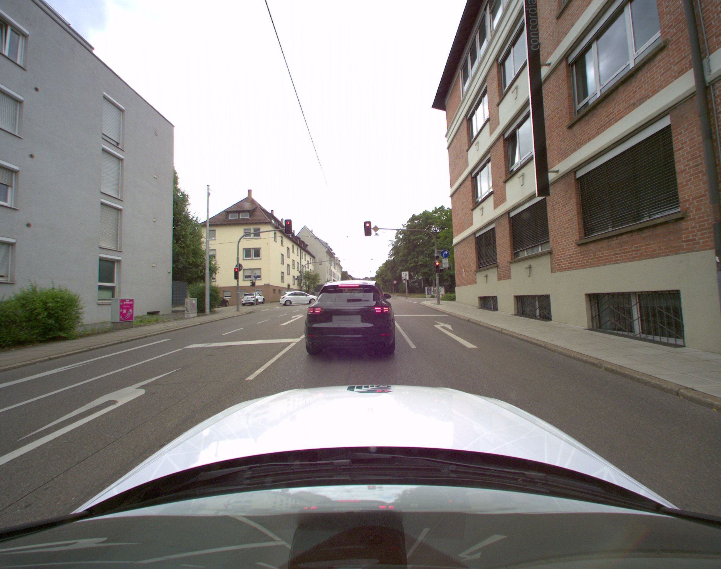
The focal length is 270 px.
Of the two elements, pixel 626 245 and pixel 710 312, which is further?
pixel 626 245

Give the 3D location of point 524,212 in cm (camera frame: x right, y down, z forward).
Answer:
(660, -289, 1119)

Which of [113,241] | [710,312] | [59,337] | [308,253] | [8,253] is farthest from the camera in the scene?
[308,253]

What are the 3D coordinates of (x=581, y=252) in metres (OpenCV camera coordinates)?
(6.52, -0.89, 8.15)

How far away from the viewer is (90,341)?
8.98 meters

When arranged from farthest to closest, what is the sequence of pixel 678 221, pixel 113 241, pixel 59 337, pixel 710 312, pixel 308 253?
pixel 308 253 → pixel 113 241 → pixel 59 337 → pixel 678 221 → pixel 710 312

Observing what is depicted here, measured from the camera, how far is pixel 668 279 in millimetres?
5790

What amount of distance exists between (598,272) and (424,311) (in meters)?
9.19

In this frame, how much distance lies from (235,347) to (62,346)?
5.95m

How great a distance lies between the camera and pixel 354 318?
5.38 metres

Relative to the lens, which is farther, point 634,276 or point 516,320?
point 516,320

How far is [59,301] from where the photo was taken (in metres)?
8.96

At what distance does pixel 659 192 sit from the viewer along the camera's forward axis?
6003 mm

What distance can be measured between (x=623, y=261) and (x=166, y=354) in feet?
38.6

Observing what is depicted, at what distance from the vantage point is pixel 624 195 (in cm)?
687

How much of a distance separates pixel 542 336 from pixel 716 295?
122 inches

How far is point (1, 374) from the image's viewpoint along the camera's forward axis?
586 centimetres

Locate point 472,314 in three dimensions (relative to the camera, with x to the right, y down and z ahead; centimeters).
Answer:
(493, 145, 1244)

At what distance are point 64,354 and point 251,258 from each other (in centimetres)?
3188

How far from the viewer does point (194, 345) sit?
7.77 meters

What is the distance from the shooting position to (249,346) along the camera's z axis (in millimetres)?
7003

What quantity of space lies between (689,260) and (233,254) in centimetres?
4097
